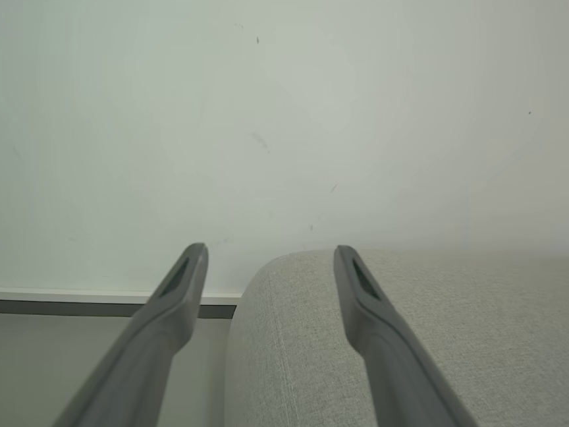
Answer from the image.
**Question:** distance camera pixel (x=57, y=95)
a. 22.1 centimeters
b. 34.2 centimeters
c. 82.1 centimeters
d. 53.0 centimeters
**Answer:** d

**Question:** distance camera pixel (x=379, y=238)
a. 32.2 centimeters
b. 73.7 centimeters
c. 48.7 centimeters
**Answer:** b

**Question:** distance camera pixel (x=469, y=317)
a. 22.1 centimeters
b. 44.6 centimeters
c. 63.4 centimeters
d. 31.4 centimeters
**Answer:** d

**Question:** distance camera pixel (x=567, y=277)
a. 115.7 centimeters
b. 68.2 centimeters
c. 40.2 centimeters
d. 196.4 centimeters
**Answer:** c

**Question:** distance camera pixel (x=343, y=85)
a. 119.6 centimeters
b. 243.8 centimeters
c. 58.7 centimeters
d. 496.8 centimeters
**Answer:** c

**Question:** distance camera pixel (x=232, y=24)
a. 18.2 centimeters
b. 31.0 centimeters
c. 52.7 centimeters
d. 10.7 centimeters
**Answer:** c

